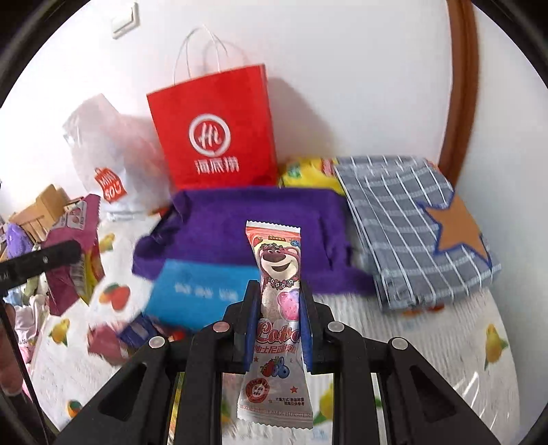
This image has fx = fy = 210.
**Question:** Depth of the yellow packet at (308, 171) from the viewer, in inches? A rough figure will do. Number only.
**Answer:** 17

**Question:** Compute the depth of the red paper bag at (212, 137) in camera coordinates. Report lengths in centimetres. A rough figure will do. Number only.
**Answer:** 35

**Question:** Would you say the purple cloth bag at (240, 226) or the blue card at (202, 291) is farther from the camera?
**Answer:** purple cloth bag

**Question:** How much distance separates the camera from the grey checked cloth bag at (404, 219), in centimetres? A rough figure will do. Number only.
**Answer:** 32

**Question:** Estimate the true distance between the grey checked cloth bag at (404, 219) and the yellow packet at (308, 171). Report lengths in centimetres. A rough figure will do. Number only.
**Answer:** 22

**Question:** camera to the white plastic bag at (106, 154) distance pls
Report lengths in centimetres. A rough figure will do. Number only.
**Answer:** 31

